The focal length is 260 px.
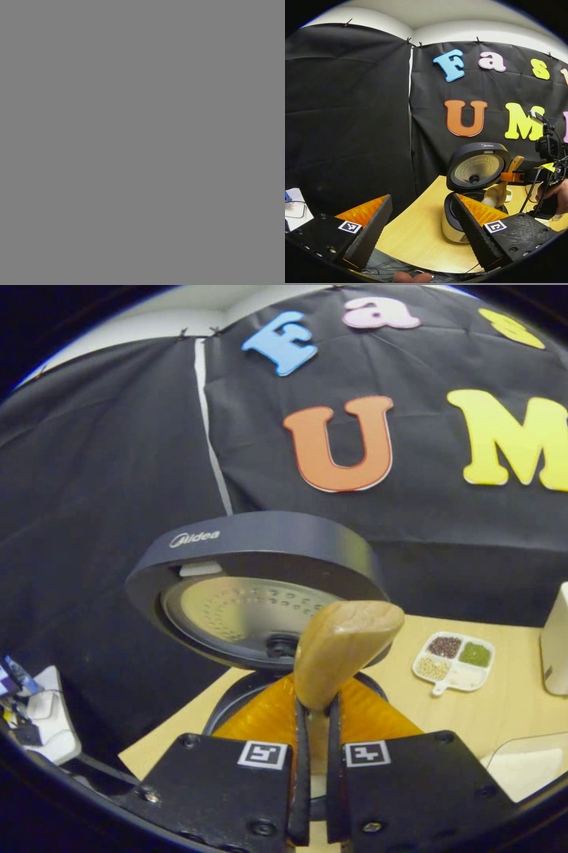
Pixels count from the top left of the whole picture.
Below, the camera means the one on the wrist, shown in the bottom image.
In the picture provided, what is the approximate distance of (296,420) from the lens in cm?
61.3

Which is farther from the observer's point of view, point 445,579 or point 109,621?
point 109,621

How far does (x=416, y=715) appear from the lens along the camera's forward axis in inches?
12.91

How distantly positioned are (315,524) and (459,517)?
57.4 cm

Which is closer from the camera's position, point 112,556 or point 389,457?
point 389,457

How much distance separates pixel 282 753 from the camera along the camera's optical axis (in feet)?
0.195

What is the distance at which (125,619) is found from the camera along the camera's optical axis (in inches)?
36.98

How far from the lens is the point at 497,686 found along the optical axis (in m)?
0.302

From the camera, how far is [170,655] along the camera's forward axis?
3.252 ft

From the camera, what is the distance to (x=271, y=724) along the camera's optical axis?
0.085m

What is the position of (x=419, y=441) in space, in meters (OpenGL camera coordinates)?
(0.325, 0.366, -0.491)

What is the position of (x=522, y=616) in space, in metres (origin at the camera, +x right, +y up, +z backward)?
(0.668, -0.152, -0.469)

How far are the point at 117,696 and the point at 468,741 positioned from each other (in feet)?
4.033

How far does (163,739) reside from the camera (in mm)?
386

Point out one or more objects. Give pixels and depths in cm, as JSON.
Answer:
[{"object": "wooden spoon", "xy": [341, 648], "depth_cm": 8.1}]

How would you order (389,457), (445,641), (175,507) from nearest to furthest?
(445,641) → (389,457) → (175,507)

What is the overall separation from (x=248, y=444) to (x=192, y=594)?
2.273 ft

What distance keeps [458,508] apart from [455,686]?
471 mm
